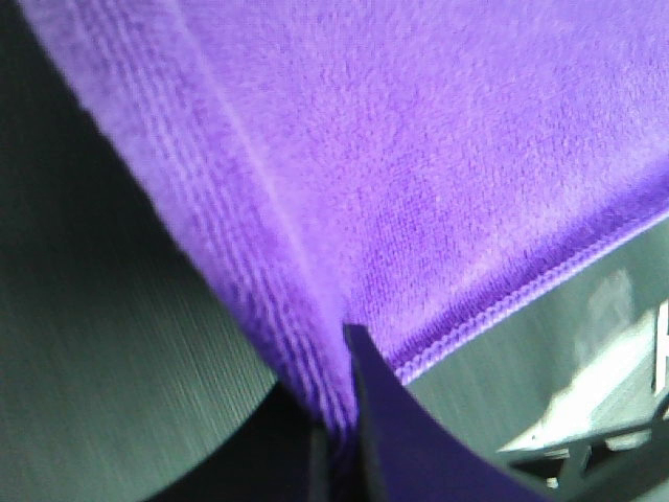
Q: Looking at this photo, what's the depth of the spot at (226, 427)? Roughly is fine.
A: about 0.15 metres
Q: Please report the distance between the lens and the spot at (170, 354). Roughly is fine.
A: about 0.13 metres
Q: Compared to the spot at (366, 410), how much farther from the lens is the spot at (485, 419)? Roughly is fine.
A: about 0.14 metres
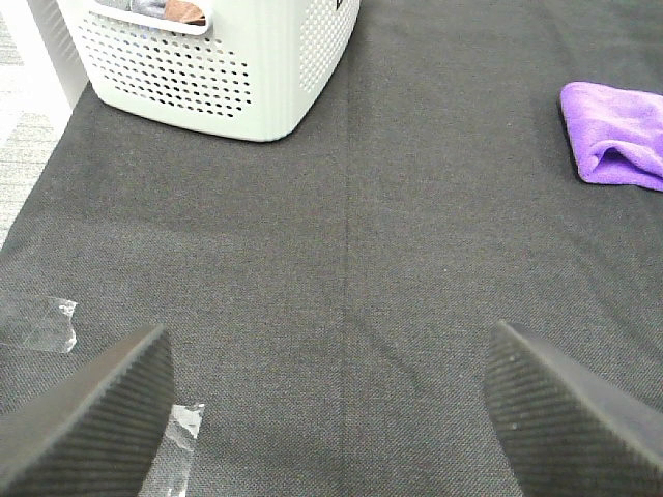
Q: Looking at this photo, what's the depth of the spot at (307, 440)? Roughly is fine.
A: about 0.34 metres
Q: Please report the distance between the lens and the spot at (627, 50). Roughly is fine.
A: about 0.67 metres
